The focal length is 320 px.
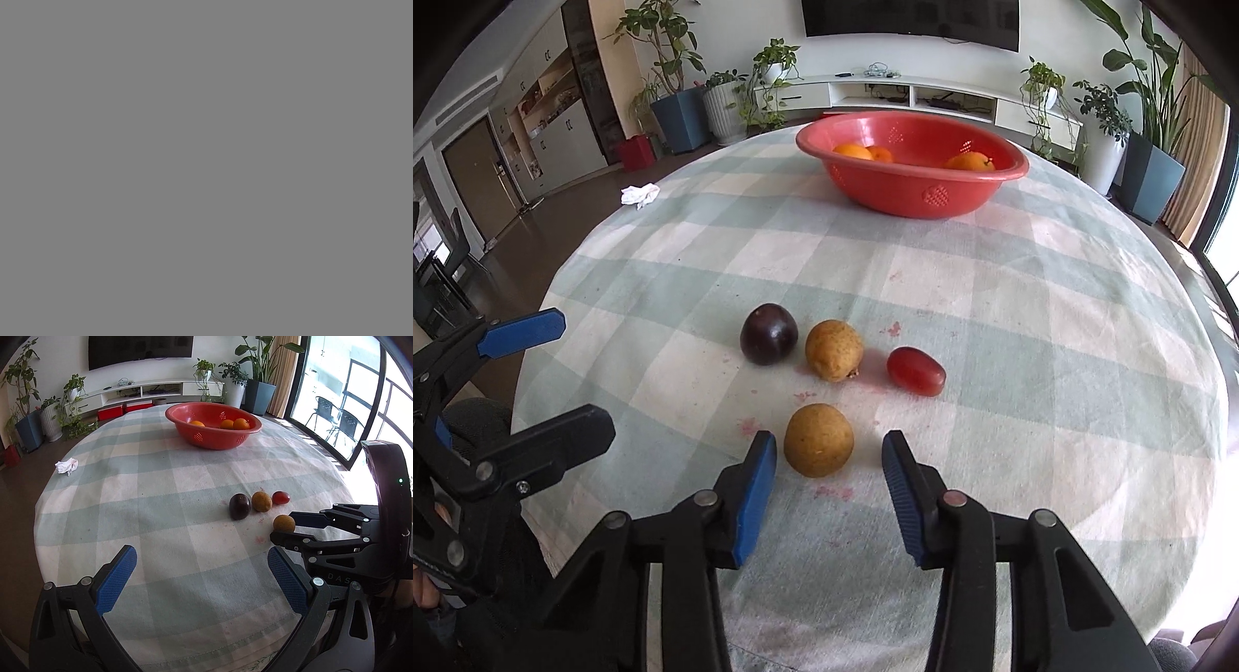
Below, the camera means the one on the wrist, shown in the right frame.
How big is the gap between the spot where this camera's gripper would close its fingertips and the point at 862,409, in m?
0.023

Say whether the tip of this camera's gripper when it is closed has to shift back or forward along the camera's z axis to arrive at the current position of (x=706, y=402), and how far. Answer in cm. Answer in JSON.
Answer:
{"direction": "forward", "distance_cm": 2.0}

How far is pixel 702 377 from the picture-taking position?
158mm

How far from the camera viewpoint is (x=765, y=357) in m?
0.148

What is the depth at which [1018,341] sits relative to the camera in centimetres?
15.3

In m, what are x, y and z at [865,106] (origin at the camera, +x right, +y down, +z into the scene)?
(0.253, -1.645, 1.581)

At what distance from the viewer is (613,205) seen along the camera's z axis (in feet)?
5.365

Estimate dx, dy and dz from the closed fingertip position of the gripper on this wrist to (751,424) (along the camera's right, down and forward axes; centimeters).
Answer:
(-3.6, -0.6, 1.1)

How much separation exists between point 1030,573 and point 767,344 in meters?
0.134

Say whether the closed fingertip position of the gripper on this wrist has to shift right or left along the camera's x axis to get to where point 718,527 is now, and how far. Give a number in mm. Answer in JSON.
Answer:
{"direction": "left", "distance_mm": 29}

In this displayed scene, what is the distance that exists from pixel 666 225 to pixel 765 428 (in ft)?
0.768

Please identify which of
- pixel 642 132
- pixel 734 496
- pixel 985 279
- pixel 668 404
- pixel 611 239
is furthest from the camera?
pixel 642 132

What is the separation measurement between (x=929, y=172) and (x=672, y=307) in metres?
0.184

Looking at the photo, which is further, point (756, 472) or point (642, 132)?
point (642, 132)

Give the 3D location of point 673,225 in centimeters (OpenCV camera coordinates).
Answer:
(-14.4, -12.4, 25.4)

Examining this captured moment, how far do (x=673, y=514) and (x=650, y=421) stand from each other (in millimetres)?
94

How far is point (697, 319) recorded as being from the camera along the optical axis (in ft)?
0.596

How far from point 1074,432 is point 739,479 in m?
0.152

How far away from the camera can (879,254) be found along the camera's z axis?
7.89 inches

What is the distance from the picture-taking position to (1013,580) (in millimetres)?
57

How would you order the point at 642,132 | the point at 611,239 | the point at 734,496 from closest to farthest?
1. the point at 734,496
2. the point at 611,239
3. the point at 642,132

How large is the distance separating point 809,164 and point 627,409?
0.303m

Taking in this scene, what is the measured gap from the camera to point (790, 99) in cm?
149.6

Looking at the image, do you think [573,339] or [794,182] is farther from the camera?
[794,182]

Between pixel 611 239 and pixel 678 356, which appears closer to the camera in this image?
pixel 678 356

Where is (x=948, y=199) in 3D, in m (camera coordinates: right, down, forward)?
(0.085, -0.112, 0.191)

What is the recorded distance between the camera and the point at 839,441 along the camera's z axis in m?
0.113
